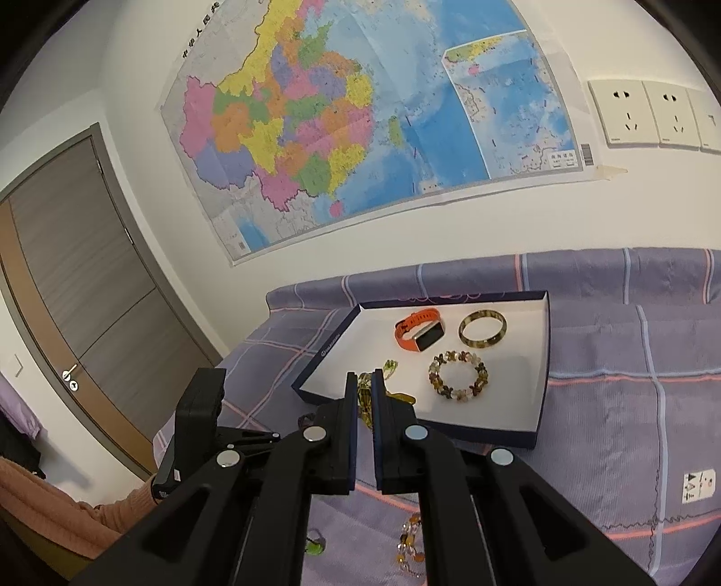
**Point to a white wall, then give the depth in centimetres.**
column 450, row 225, 38.5 centimeters

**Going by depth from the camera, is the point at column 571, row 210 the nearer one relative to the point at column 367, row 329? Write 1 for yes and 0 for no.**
1

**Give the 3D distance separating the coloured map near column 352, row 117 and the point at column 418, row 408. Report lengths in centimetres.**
About 40.8 centimeters.

